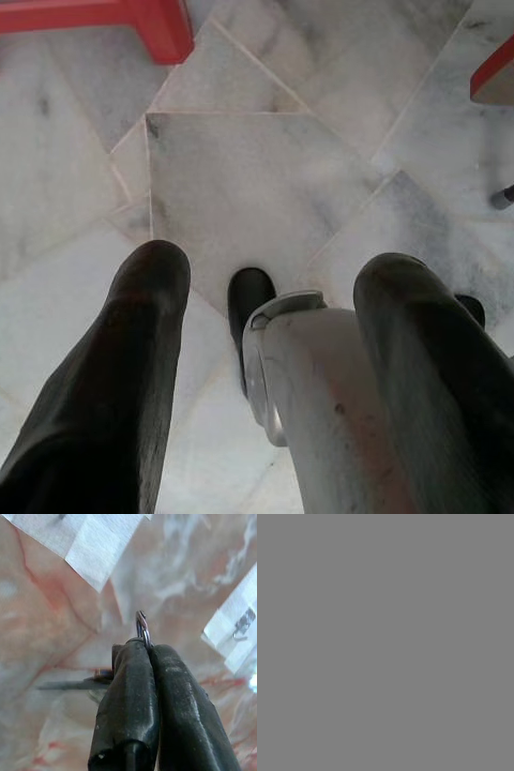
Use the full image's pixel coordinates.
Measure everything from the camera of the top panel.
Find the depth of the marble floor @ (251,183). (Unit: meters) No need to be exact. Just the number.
0.64
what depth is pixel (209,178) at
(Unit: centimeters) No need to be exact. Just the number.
64
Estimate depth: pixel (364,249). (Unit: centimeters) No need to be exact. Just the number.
66
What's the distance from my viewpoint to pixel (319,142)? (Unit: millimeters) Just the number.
651
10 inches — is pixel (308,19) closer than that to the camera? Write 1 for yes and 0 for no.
0
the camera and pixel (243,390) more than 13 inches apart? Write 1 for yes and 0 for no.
1
